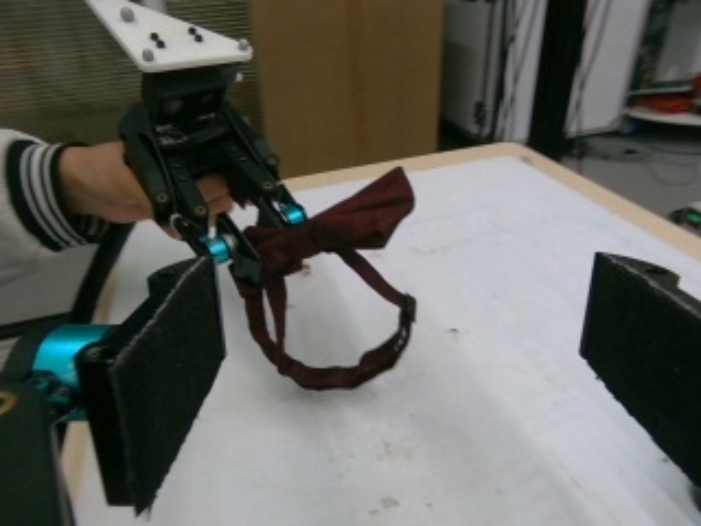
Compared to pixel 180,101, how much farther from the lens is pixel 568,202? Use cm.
That's about 26.4 cm.
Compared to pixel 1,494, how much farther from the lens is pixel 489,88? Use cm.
That's about 202.8 cm.
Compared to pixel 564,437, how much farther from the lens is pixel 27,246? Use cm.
That's about 7.1 cm.
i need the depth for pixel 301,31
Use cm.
About 173.2 cm from the camera.
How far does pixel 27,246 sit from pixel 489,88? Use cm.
That's roughly 206.1 cm.
